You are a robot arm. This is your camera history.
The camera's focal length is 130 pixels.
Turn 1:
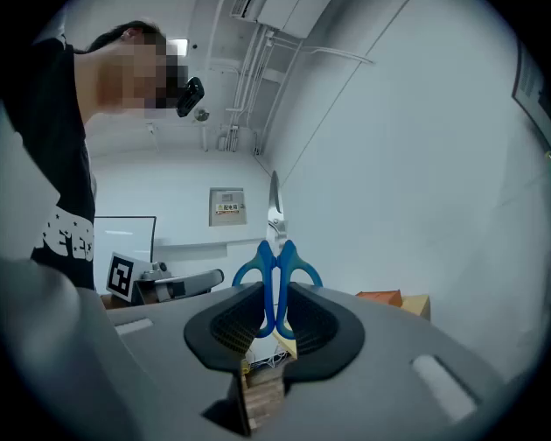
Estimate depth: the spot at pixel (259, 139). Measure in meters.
2.05 m

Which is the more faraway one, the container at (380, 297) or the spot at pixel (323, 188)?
the spot at pixel (323, 188)

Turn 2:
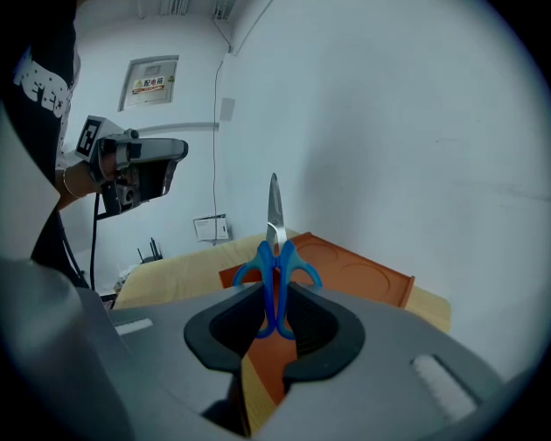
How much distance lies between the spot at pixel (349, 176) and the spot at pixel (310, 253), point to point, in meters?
0.22 m

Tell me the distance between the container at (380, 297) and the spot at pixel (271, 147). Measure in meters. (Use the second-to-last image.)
2.37 m

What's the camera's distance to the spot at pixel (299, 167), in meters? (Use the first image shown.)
1.40 m

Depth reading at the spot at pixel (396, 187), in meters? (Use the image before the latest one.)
0.54 m

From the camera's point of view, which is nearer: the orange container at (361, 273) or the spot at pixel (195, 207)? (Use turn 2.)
the orange container at (361, 273)

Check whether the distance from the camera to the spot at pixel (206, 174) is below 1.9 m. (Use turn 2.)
yes

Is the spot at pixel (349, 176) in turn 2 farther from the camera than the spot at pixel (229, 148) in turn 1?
no

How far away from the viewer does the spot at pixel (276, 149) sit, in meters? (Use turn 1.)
1.93 m

